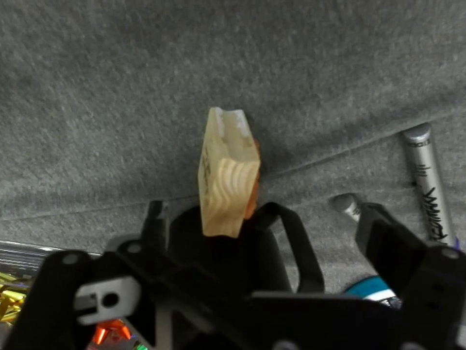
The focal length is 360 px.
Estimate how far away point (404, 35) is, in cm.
17.7
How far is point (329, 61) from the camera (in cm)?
18.3
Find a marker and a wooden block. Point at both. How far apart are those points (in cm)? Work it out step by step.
Marker: at (417, 135), depth ≈ 20.5 cm
Wooden block: at (229, 156), depth ≈ 15.4 cm
Offset across the image ≈ 11.3 cm
Depth offset = 20.5 − 15.4 = 5.1 cm
Straight-line distance = √(offset across the image² + depth offset²) = √(11.3² + 5.1²) = 12.4 cm
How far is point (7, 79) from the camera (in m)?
0.18
